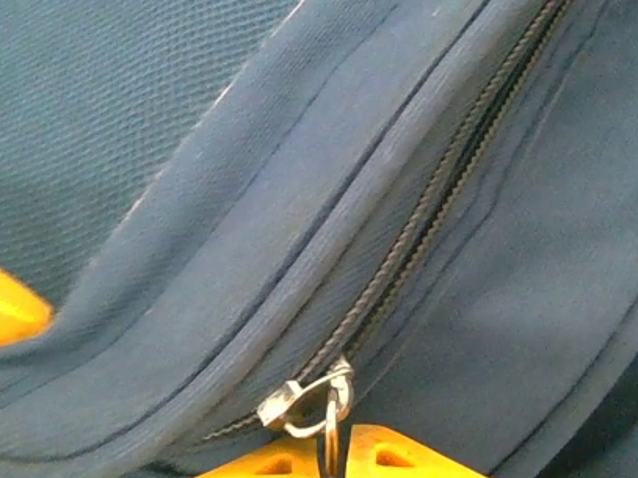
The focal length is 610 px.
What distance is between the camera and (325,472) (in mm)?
78

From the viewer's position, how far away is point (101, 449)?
3.44 inches

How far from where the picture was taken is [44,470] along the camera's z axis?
8.8cm

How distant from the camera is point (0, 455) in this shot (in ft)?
0.296

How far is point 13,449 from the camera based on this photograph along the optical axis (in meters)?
0.090

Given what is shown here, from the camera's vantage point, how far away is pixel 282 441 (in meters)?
0.091
